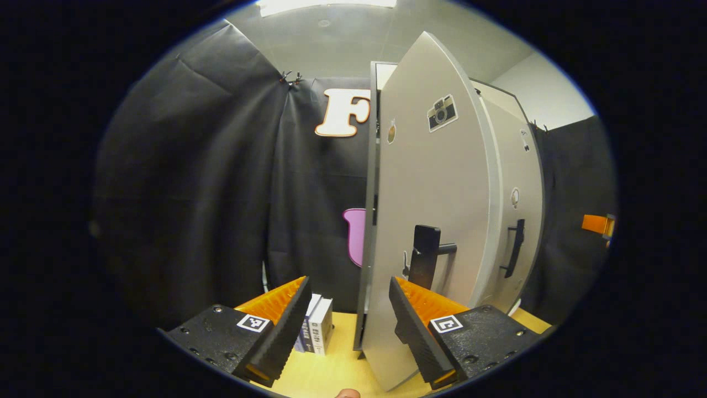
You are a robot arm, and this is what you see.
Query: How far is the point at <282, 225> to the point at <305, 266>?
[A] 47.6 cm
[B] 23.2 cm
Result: B
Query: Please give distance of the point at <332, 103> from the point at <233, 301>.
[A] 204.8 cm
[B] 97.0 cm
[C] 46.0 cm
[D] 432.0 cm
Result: B
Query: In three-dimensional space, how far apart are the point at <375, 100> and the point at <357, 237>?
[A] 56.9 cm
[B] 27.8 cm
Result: A
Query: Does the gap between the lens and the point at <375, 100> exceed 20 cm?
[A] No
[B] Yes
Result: B
